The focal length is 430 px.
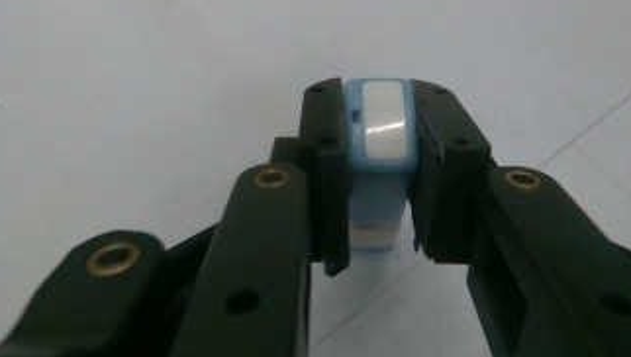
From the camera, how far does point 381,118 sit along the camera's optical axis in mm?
102

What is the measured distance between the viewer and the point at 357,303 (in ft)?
0.436

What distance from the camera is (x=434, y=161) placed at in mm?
86

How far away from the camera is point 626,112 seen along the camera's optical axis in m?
0.152

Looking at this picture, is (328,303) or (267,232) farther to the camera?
(328,303)

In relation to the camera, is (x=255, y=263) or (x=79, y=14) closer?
(x=255, y=263)

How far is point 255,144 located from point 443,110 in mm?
82

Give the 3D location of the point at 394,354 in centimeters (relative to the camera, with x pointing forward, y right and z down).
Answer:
(12.6, 2.3, 5.1)

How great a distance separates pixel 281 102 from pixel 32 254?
0.100 metres

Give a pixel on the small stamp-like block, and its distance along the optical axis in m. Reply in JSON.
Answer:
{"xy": [377, 152], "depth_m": 0.098}

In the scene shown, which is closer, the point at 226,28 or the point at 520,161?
the point at 520,161

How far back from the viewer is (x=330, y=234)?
3.61 inches

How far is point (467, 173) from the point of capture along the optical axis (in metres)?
0.083

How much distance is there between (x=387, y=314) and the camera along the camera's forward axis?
5.14 inches

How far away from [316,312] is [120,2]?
16.9 cm

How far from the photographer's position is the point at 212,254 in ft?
0.206

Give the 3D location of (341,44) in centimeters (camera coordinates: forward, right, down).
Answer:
(17.8, 1.1, -5.7)

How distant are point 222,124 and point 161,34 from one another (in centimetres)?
5.9
